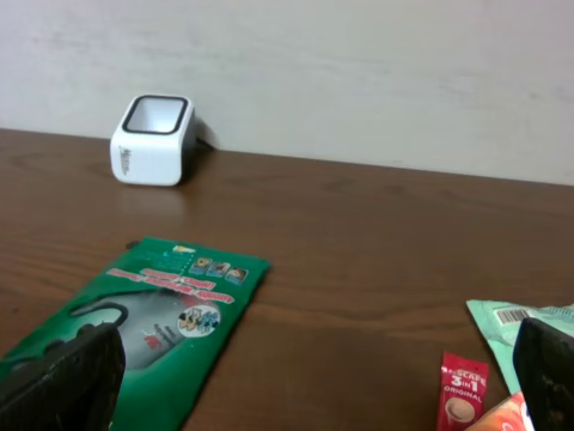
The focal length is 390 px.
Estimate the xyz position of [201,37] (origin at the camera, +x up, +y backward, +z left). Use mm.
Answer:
(249, -550, 119)

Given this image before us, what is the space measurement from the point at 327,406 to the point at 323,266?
0.499ft

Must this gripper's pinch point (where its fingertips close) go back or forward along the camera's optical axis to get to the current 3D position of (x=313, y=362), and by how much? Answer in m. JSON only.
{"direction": "forward", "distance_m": 0.197}

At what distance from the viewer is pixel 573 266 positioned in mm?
408

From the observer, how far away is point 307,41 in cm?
53.2

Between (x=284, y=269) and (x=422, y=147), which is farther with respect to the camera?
(x=422, y=147)

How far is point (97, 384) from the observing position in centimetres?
8.8

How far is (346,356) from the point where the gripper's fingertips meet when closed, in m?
0.220

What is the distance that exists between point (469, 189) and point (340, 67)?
0.855ft

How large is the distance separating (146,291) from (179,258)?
0.161 ft

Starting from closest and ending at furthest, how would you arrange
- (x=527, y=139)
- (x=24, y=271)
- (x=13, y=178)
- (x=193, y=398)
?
(x=193, y=398) → (x=24, y=271) → (x=13, y=178) → (x=527, y=139)

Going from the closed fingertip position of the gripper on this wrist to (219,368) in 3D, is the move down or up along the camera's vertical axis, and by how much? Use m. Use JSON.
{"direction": "down", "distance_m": 0.076}

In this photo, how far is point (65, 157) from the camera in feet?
1.897

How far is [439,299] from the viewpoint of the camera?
0.354m

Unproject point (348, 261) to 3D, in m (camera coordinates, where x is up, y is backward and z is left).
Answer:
(-0.048, -0.399, -0.064)

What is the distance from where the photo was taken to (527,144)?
0.561 m

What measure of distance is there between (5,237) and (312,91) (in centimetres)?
41.3

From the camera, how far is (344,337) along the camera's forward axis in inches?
12.36

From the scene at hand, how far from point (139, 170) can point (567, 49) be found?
0.587m

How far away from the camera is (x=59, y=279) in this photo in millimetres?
359

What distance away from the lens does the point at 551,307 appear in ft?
1.050

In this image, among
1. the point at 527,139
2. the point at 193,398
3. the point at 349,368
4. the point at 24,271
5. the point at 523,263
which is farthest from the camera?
the point at 527,139

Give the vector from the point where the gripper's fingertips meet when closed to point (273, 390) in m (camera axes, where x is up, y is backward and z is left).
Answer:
(-0.088, -0.176, 0.015)

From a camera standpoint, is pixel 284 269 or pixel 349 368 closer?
pixel 349 368

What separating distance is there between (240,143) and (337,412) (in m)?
0.454

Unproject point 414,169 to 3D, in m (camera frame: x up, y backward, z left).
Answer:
(0.074, -0.609, -0.205)

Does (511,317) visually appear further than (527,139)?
No
